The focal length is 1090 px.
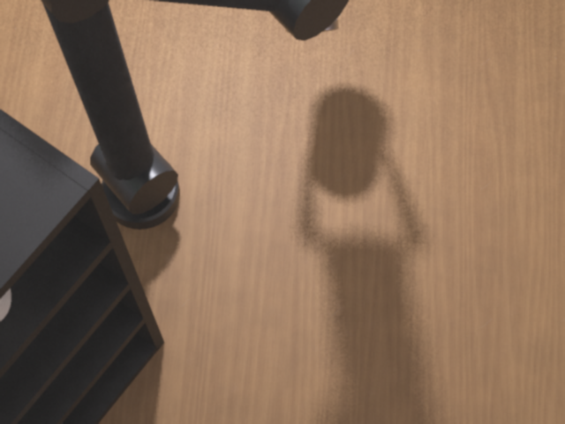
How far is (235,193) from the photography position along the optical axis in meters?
1.67

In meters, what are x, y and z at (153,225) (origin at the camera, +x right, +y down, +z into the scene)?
(-0.195, 0.021, 1.640)

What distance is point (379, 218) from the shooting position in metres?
1.65

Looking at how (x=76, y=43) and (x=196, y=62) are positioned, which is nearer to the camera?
(x=76, y=43)

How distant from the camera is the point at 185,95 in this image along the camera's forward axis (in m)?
1.74

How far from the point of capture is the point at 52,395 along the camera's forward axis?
1.39 metres

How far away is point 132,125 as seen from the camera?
141.3 centimetres

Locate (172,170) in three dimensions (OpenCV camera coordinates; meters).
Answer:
(-0.158, -0.060, 1.561)

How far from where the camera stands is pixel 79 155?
1700mm

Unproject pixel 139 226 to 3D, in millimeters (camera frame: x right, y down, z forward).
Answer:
(-216, 22, 1633)

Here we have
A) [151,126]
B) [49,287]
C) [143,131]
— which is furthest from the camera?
[151,126]

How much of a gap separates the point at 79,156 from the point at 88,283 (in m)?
0.43

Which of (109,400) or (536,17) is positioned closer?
(109,400)

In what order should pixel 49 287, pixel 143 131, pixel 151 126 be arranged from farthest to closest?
pixel 151 126, pixel 143 131, pixel 49 287

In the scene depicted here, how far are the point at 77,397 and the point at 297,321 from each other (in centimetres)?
35.4

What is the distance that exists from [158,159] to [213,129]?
17.9 centimetres

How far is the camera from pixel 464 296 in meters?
1.60

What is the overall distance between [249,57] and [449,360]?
587 millimetres

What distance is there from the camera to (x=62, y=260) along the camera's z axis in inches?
46.28

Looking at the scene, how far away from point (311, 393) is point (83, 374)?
0.33 metres

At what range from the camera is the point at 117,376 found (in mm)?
1542

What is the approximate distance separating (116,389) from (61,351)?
0.898 ft
